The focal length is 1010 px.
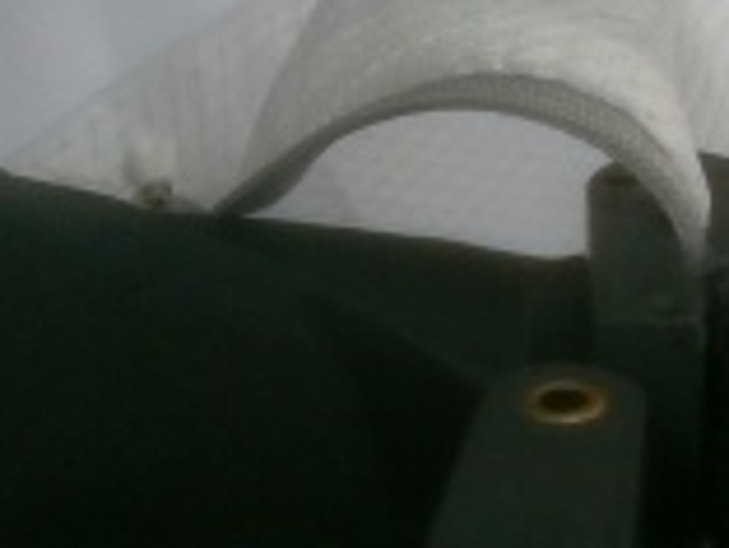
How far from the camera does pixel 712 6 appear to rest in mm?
293

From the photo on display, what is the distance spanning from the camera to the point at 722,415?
0.079m

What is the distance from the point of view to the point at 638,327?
0.078 m

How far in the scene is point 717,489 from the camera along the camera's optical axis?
7.9 cm

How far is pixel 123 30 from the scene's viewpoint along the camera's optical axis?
0.898 ft

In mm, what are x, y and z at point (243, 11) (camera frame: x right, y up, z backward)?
(-31, 70, -275)

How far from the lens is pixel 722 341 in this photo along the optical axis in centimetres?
8.0

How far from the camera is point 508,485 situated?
0.205 feet

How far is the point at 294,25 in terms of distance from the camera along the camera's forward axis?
0.896 feet

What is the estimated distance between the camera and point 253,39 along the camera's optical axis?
27.0 cm
